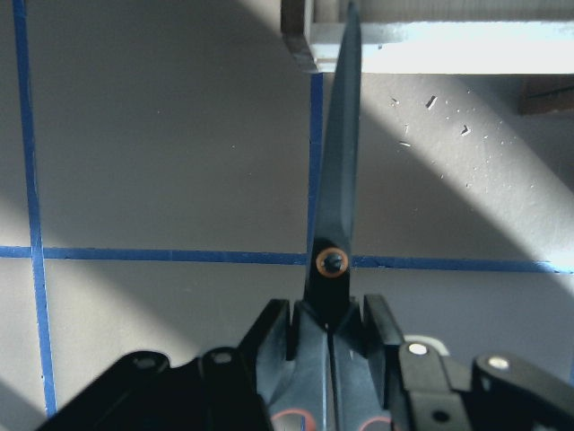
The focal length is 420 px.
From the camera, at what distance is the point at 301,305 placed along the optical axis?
0.139 metres

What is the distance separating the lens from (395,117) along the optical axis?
1.092ft

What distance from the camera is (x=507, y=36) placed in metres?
0.169

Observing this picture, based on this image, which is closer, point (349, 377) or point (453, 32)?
point (349, 377)

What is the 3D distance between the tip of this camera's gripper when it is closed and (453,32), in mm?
122

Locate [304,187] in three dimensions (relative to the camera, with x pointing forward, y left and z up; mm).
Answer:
(343, -9, 22)

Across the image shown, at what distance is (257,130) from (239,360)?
0.834 ft

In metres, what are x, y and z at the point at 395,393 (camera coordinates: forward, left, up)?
(0.108, -0.026, -0.046)

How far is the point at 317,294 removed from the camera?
140mm

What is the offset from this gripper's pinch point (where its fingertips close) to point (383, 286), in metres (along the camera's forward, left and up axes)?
(0.197, -0.064, -0.023)

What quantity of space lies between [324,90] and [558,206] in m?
0.213

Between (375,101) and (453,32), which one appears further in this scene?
(375,101)

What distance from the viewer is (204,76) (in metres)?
0.330

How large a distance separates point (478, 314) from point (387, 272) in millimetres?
87

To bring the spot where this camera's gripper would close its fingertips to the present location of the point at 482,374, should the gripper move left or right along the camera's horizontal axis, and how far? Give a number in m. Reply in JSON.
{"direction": "right", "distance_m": 0.035}

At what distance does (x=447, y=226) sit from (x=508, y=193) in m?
0.055

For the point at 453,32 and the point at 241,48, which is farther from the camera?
the point at 241,48

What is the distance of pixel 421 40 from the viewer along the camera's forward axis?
0.568ft

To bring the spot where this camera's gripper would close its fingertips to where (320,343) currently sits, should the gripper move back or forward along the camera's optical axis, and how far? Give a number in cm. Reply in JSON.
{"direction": "back", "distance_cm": 2.1}

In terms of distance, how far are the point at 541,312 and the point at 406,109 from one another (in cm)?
20.8

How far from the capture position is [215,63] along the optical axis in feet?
1.077

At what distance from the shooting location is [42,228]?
355 mm

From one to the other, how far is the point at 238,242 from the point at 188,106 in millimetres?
117

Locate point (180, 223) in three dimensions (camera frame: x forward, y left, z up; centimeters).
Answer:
(35.0, 9.5, -0.7)

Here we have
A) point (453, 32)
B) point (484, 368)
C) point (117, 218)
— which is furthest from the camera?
point (117, 218)

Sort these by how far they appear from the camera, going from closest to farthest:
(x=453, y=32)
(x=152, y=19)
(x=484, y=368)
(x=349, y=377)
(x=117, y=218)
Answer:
(x=484, y=368) < (x=349, y=377) < (x=453, y=32) < (x=152, y=19) < (x=117, y=218)

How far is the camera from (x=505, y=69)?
0.703ft
